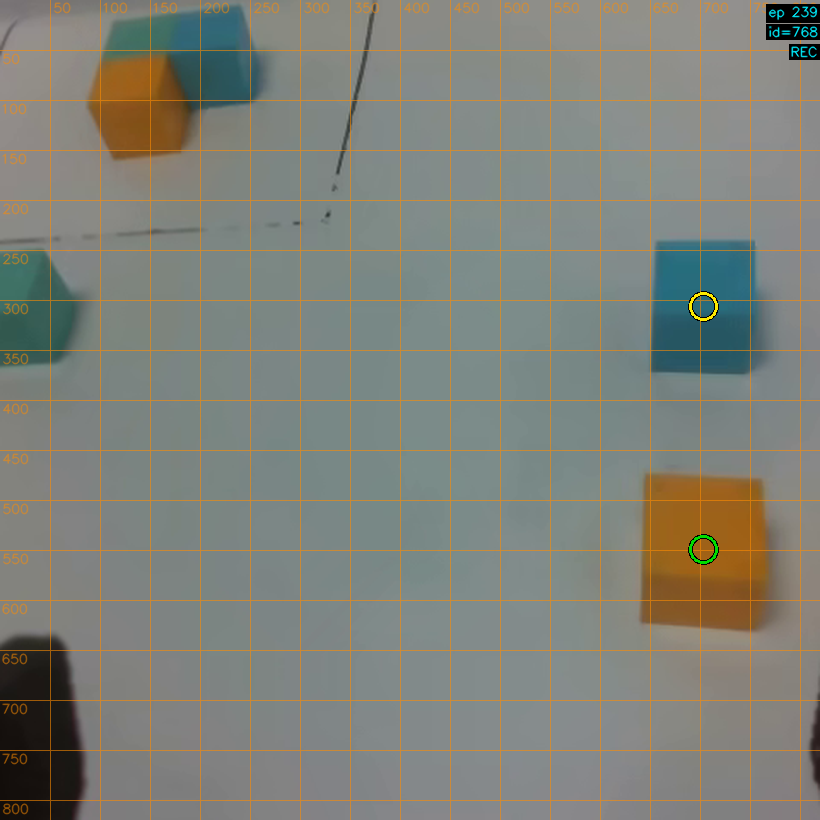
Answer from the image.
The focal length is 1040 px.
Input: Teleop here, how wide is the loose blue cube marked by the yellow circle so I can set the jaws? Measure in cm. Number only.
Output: 3.9
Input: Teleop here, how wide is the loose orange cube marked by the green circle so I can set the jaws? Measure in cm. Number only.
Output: 4.0
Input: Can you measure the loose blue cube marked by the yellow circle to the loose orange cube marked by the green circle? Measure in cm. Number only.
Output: 10.9
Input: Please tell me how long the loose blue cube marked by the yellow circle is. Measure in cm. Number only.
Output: 5.5
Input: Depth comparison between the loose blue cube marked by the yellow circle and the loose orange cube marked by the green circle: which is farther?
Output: loose blue cube
